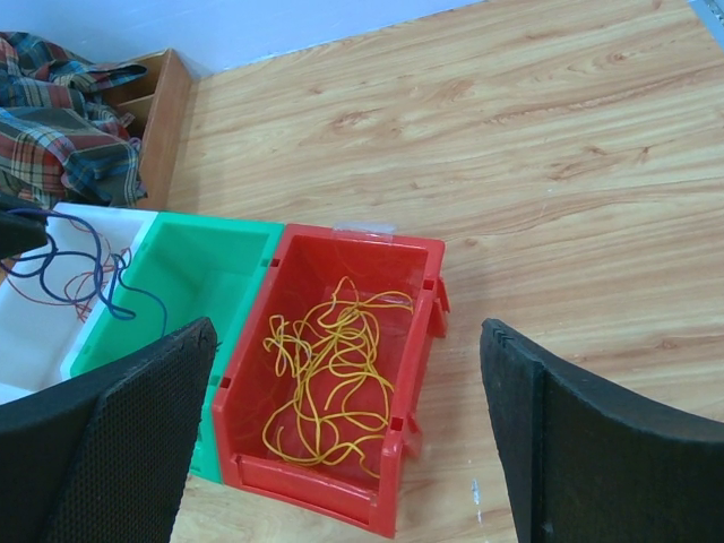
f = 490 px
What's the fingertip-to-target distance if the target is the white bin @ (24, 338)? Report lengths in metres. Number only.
0.409
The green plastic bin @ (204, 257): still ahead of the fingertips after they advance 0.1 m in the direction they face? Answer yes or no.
yes
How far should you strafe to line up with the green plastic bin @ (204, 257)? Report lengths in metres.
0.137 to the left
